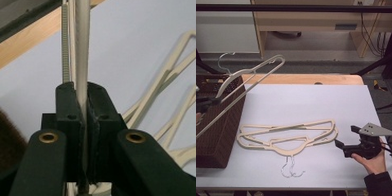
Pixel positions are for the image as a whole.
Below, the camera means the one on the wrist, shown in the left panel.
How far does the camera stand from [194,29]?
52.7 cm

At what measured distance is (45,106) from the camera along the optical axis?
15.93 inches

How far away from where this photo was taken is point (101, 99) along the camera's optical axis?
0.310ft

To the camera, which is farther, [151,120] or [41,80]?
[41,80]

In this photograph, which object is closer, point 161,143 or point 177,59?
point 161,143

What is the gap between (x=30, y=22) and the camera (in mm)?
1511

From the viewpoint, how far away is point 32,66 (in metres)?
0.461

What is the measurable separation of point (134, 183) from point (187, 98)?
38.3cm

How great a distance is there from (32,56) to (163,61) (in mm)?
265

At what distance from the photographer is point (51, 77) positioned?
1.454 ft

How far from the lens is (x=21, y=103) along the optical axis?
407mm

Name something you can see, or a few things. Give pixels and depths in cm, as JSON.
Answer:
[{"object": "thin bar", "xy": [83, 24], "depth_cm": 8.0}]

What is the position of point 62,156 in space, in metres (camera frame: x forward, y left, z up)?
(0.065, 0.010, -0.016)

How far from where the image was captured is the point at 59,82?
43.8 cm

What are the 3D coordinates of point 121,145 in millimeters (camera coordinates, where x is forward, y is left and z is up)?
(74, -7, -15)

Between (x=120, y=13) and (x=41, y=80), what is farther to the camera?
(x=120, y=13)

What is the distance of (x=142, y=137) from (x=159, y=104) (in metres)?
0.347

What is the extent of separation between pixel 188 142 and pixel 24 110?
266 millimetres
